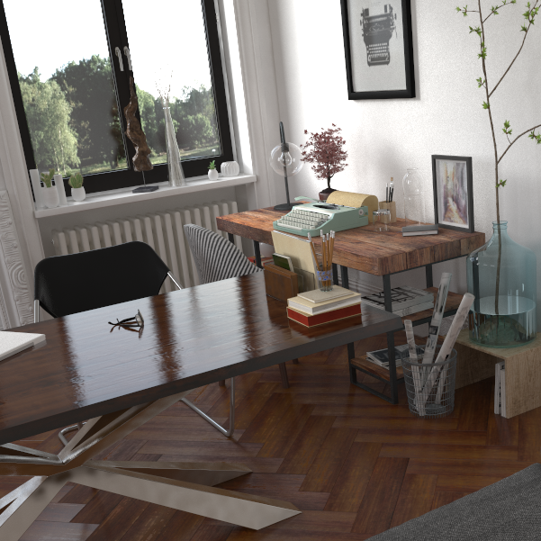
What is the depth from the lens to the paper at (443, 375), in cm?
378.4
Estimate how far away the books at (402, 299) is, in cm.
396.8
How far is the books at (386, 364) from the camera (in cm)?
409.4
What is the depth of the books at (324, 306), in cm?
282.3
